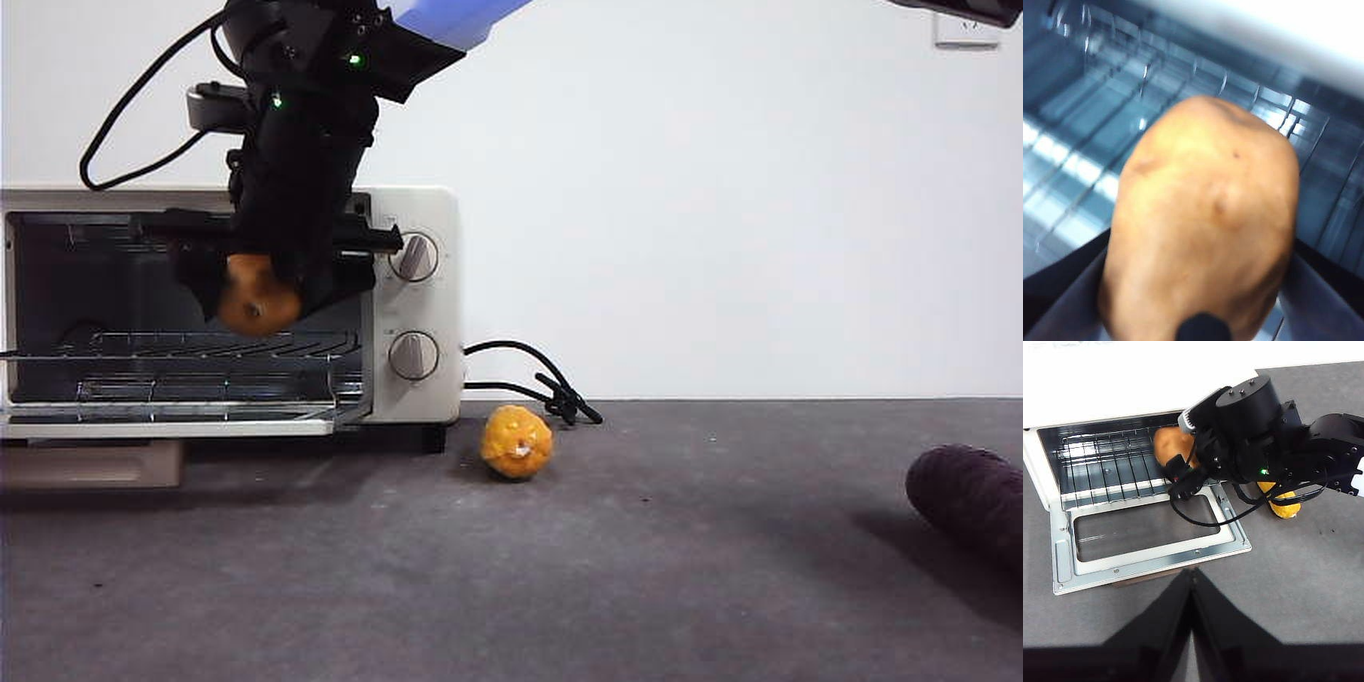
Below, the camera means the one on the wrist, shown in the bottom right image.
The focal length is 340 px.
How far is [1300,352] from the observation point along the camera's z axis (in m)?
0.913

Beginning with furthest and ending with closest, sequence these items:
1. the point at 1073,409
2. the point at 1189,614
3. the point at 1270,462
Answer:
1. the point at 1073,409
2. the point at 1270,462
3. the point at 1189,614

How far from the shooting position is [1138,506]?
1.992ft

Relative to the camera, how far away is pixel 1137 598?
508 mm

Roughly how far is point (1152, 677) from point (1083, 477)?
55.9 centimetres

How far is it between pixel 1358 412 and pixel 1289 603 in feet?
1.784

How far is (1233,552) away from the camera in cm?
51.3

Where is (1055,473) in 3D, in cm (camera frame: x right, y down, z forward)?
(-21.0, -5.7, 52.1)

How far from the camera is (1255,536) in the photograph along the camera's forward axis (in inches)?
23.30

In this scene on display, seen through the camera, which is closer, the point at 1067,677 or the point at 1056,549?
the point at 1067,677

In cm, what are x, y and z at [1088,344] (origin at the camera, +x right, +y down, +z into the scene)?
(-16.5, -26.4, 54.1)

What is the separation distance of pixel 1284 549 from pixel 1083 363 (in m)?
0.432

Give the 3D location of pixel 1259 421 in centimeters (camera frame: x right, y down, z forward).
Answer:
(6.7, -9.1, 34.6)

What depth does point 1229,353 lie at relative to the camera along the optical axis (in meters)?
0.555

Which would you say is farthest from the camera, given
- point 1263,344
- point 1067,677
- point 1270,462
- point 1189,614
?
point 1263,344

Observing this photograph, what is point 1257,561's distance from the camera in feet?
1.844

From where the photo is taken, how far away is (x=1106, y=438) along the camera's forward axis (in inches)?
25.45

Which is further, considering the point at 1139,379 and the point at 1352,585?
the point at 1352,585

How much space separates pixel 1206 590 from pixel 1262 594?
44.5cm

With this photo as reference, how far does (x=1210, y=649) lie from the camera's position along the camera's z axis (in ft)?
0.277

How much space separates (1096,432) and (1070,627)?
35.1 centimetres

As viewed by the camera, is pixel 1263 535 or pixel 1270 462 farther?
pixel 1263 535

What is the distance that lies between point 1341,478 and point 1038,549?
45.1cm
